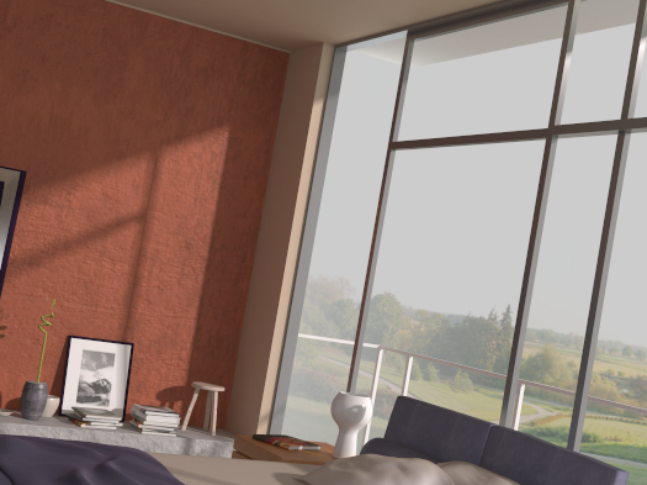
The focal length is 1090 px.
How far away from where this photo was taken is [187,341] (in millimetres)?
8088

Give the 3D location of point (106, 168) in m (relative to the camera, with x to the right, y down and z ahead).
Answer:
(-1.51, -0.51, 7.79)

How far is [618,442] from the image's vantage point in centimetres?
2331

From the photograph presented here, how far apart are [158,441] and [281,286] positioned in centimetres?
135

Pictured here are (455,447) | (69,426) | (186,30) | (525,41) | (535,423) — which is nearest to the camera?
(455,447)

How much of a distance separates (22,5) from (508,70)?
18.2 m

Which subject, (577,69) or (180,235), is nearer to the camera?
(180,235)

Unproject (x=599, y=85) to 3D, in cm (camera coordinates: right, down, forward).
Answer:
(614, -349, 2403)

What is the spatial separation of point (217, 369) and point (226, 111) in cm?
191

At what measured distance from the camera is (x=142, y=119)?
7889mm

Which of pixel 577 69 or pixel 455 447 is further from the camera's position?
pixel 577 69

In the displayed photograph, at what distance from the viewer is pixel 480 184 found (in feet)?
80.3

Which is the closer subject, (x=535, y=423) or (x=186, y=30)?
(x=186, y=30)

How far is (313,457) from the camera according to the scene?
18.4 feet

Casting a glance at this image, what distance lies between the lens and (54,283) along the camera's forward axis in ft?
25.1

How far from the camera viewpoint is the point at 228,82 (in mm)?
8159

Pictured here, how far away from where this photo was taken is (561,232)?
23956 mm

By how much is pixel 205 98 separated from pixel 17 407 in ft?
8.33

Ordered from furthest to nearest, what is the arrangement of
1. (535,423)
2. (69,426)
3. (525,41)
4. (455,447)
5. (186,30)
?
(535,423) > (186,30) > (69,426) > (525,41) > (455,447)

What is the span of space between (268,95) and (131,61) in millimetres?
1053

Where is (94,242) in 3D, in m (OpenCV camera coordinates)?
(-1.59, 0.00, 7.77)

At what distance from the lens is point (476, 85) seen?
24.7m

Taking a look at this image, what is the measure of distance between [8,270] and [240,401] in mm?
1877
